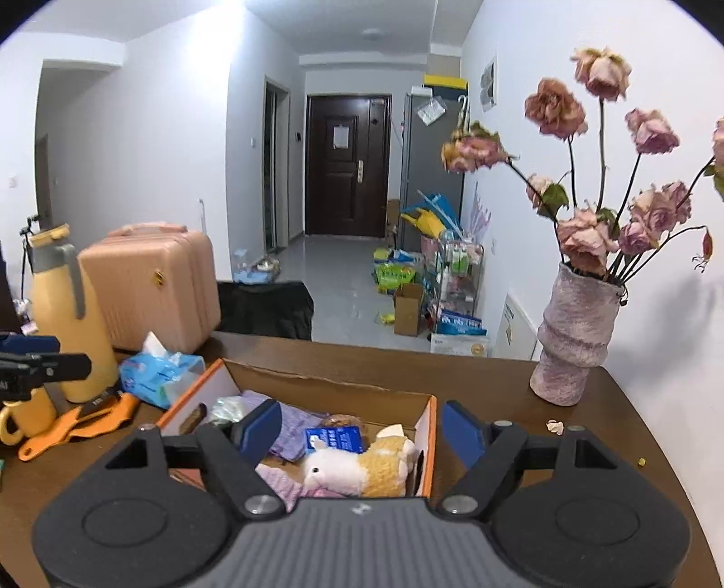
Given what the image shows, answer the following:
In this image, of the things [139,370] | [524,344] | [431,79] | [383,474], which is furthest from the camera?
[431,79]

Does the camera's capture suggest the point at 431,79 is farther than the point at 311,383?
Yes

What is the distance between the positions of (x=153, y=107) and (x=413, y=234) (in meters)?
2.718

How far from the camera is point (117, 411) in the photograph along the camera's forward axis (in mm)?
431

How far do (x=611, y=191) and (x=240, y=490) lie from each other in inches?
36.19

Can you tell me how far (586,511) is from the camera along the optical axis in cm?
4.5

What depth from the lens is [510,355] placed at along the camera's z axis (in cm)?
130.5

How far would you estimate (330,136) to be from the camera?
13.355 feet

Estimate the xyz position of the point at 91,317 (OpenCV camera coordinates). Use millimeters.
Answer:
(-466, -15, 438)

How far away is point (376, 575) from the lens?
39 millimetres

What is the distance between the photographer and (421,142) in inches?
100.01

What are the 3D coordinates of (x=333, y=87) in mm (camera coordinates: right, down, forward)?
(-402, -3224, 3707)

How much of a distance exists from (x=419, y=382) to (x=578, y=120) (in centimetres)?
47.1

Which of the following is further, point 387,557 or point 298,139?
point 298,139

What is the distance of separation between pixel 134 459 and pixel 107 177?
12.268ft

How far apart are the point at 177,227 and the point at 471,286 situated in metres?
1.807

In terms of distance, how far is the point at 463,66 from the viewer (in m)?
2.398

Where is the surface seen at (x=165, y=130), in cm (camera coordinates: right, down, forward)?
(-172.4, -170.7, 219.3)

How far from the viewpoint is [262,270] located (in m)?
3.010

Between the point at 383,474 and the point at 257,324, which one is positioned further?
the point at 257,324

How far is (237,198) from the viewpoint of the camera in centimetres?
268.3

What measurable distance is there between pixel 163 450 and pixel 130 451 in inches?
0.40

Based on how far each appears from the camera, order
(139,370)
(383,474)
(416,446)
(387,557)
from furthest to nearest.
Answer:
1. (139,370)
2. (416,446)
3. (383,474)
4. (387,557)
